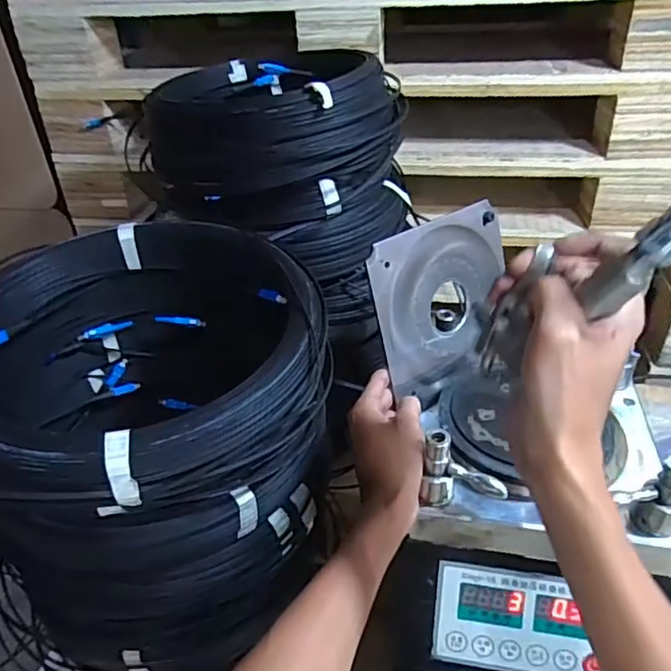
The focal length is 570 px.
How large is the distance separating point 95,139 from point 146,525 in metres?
0.82

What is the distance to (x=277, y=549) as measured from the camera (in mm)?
487

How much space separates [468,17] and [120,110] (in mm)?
750

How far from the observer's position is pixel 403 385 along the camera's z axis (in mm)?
547

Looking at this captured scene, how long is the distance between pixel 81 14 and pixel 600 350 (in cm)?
97.7

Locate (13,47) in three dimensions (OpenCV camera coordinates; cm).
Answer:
(-54.0, -48.3, 96.4)

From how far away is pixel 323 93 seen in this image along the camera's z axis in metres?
0.61

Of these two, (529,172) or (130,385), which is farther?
(529,172)

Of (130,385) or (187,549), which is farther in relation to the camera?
(130,385)

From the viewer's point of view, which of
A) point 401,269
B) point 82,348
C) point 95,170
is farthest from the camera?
point 95,170

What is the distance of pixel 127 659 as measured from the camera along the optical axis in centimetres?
50.1

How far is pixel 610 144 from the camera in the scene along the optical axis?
2.845ft

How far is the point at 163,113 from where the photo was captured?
697 mm

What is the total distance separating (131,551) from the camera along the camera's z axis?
16.77 inches

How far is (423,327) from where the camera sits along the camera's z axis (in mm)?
546

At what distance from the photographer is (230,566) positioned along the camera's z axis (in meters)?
0.47

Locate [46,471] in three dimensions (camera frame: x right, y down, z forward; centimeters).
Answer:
(-18.0, 8.5, 35.8)

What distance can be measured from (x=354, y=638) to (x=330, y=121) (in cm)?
50.3

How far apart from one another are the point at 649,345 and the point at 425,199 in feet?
1.67

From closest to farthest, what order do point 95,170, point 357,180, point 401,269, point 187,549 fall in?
1. point 187,549
2. point 401,269
3. point 357,180
4. point 95,170

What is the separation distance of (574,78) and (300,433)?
2.270 feet

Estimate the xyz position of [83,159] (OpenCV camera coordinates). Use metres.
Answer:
(-0.464, -0.325, 1.059)

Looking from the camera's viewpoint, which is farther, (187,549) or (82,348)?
(82,348)
